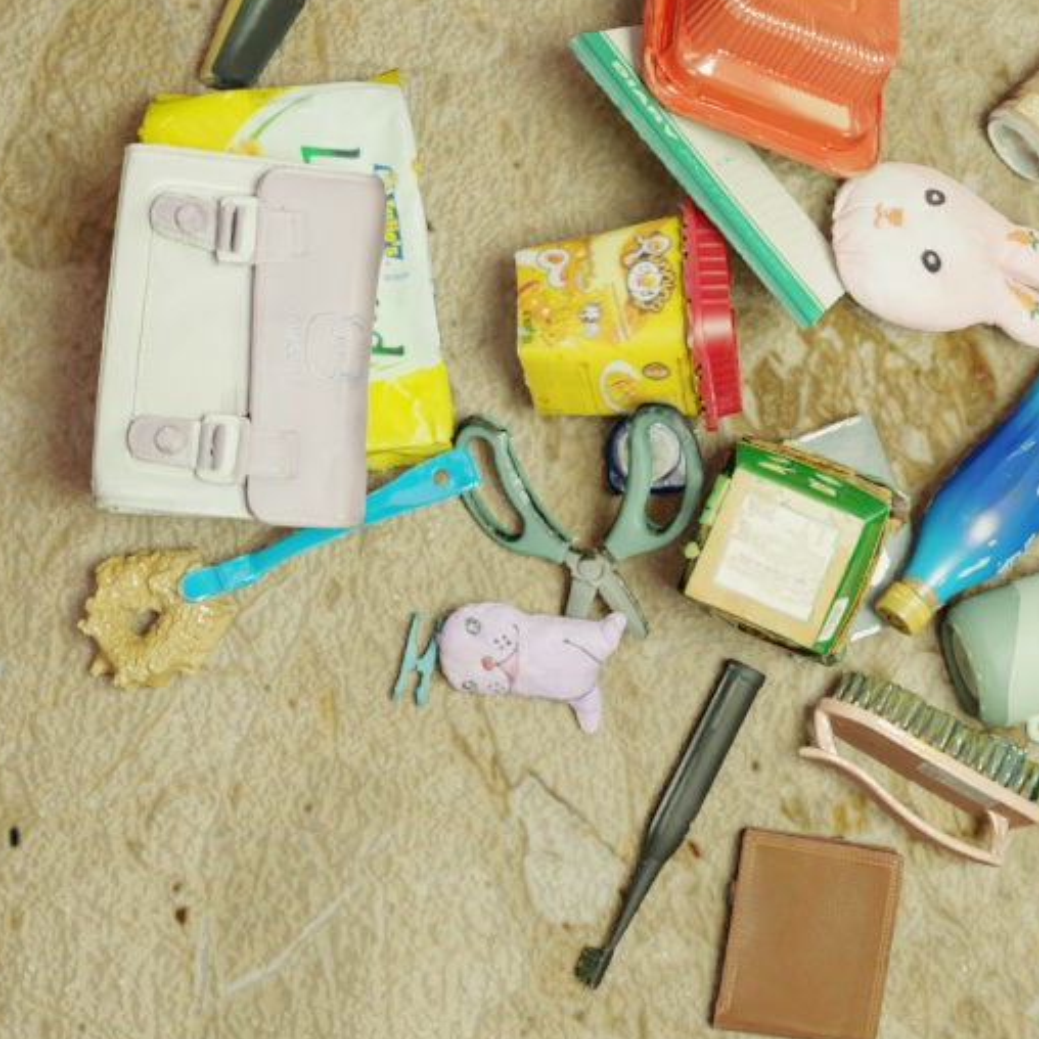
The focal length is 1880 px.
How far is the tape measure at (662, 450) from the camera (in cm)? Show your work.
Edge pixels: (603, 461), (683, 462)
Actual span across the line of sight ≈ 4.9 cm
Span in pixels = √((683 - 603)² + (462 - 461)²) = 80 px
Depth = focal length · actual span / span in pixels = 1880 · 4.9 / 80 = 115.2 cm
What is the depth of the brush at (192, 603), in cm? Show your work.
Edge pixels: (85, 609), (480, 484)
Actual span across the line of sight ≈ 23.9 cm
Span in pixels = √((480 - 85)² + (609 - 484)²) = 414 px
Depth = focal length · actual span / span in pixels = 1880 · 23.9 / 414 = 108.5 cm
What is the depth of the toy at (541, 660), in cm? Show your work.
Edge pixels: (437, 631), (599, 674)
Actual span across the line of sight ≈ 10.0 cm
Span in pixels = √((599 - 437)² + (674 - 631)²) = 168 px
Depth = focal length · actual span / span in pixels = 1880 · 10.0 / 168 = 111.9 cm
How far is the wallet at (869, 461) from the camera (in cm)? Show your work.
Edge pixels: (817, 428), (883, 630)
Actual span across the line of sight ≈ 13.0 cm
Span in pixels = √((883 - 817)² + (630 - 428)²) = 213 px
Depth = focal length · actual span / span in pixels = 1880 · 13.0 / 213 = 114.7 cm
